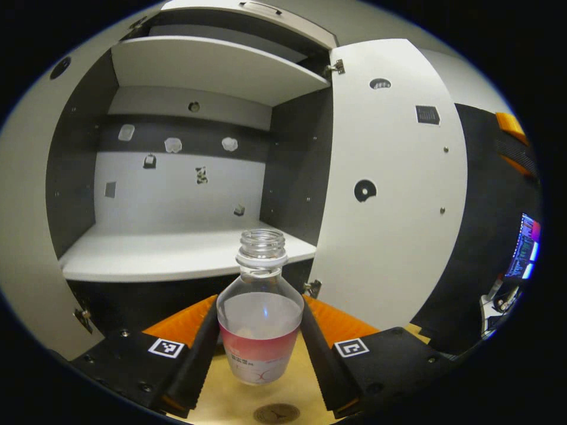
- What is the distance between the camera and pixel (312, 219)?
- I'd say 15.9 inches.
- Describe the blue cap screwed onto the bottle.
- The bottle has no cap on it; its threaded neck is open.
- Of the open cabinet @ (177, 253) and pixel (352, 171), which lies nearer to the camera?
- the open cabinet @ (177, 253)
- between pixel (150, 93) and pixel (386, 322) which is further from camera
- Probably pixel (150, 93).
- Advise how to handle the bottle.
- Keep it upright and grip it gently.
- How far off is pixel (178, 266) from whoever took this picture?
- Somewhere near 9.0 inches.
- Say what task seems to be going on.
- The gripper is holding a plastic bottle in front of an open cabinet, perhaps to place it on a shelf.
